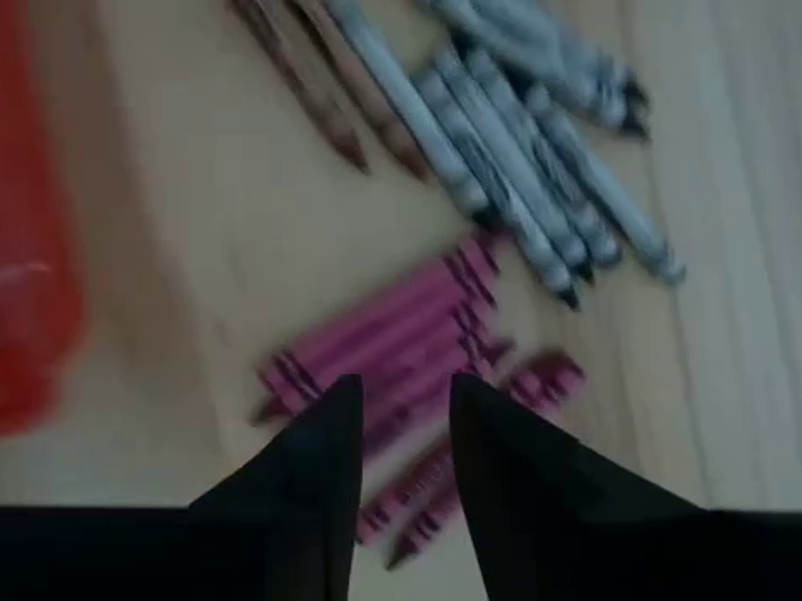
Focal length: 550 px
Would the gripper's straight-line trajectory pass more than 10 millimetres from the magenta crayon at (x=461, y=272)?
yes
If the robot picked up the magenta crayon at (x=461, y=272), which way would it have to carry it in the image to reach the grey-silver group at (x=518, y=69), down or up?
up
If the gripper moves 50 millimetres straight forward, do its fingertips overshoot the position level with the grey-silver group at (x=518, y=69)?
no
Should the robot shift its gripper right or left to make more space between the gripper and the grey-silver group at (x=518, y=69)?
left
